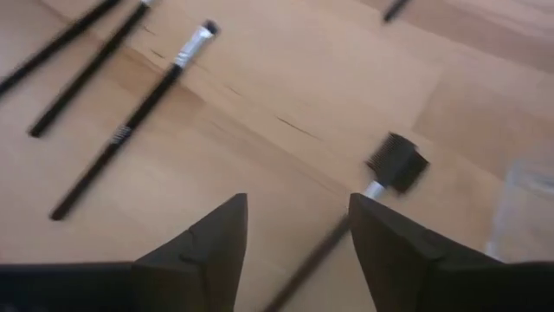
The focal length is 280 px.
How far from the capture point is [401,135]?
149 millimetres

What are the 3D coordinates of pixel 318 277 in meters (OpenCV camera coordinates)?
(0.021, 0.055, 0.130)

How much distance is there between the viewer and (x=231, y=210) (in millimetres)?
86

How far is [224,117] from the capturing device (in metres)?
0.159

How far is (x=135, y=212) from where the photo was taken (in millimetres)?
144

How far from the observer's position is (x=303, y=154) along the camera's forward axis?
149 mm

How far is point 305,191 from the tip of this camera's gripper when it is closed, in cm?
3.4

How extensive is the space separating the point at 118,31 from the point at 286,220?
0.161 meters

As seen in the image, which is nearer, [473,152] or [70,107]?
[473,152]

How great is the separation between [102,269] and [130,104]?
15.1 centimetres

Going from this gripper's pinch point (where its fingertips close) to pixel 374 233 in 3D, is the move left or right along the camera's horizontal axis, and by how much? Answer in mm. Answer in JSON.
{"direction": "right", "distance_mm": 20}

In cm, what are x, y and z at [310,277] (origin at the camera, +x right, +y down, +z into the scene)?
(1.7, 5.5, 13.0)

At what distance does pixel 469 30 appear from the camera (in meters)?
0.168

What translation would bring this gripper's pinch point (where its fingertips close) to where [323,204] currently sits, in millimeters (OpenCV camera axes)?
(14, 5, 31)

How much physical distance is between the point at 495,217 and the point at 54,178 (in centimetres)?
22.7

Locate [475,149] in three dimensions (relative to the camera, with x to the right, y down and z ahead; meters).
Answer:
(0.104, -0.004, 0.145)

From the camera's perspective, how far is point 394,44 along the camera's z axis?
16.8 cm

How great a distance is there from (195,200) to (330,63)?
109mm

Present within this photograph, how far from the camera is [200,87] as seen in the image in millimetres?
165

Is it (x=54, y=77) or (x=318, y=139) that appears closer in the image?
(x=318, y=139)

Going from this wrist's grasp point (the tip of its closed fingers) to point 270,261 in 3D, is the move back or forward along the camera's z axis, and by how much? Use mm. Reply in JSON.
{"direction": "forward", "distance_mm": 24}

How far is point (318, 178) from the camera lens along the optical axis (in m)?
0.145

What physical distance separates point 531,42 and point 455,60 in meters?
0.046

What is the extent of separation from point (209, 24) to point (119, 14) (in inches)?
2.51
